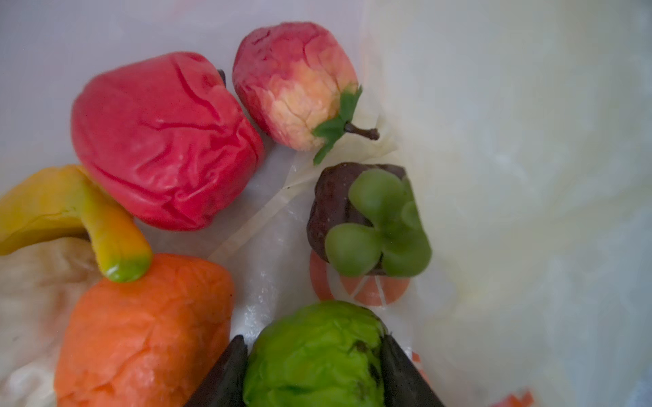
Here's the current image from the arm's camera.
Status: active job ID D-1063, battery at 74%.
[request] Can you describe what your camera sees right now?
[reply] Several wrinkled, artificial-looking fruits in red, orange, yellow, green and dark purple lie on a pale, plastic-like surface. Dark gripper fingers reach in from the bottom edge, on either side of the green one.
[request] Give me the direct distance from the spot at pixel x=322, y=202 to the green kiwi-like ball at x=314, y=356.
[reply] 5.6 centimetres
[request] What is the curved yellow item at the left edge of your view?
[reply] It looks like a toy banana with a greenish tip.
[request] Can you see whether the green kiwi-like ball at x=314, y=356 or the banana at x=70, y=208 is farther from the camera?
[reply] The banana is farther.
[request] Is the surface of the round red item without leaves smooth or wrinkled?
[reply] Its surface is wrinkled.
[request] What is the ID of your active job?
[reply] D-1063
